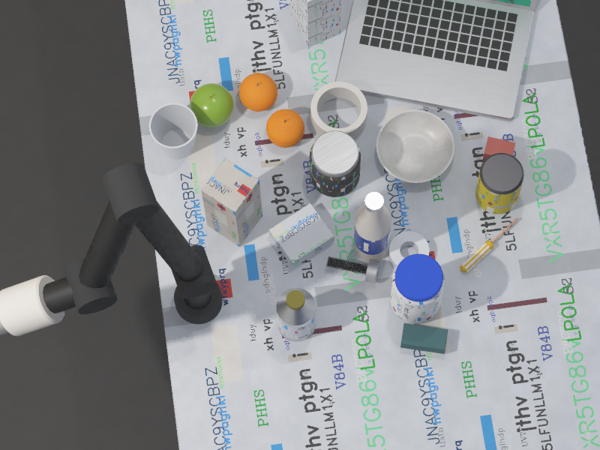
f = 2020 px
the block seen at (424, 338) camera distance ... 11.1 ft
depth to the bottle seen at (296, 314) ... 10.8 ft
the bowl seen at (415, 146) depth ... 11.5 ft
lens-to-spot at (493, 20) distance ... 11.7 ft
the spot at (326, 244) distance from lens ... 11.3 ft
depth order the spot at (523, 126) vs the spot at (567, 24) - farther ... the spot at (567, 24)
